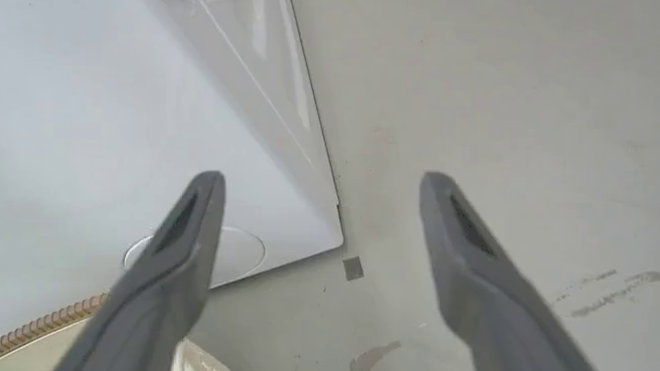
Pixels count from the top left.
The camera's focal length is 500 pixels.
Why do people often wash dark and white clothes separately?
To stop dye staining the whites
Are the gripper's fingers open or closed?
Open
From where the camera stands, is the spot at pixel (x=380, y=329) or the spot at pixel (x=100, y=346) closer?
spot at pixel (x=100, y=346)
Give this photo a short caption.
Gripper beside a white appliance
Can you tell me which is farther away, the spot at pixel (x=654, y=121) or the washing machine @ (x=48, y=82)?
spot at pixel (x=654, y=121)
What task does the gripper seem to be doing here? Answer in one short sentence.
It isn't clear, but the gripper is open near a white appliance and holding nothing.
